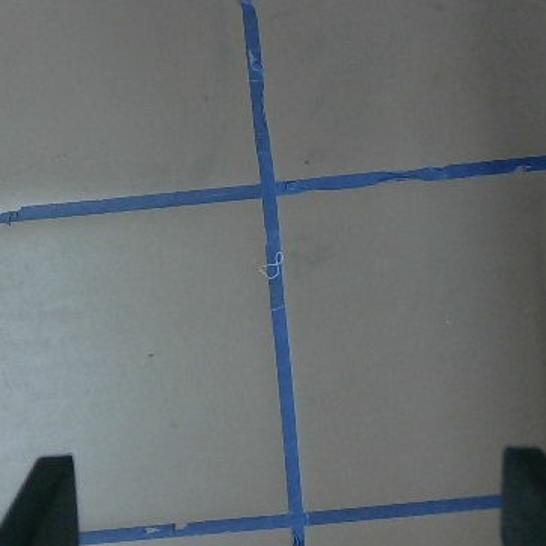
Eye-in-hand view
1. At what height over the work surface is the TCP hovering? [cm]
about 34.0 centimeters
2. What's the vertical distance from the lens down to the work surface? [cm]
about 49.7 centimeters
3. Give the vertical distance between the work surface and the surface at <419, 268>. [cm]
about 0.0 centimeters
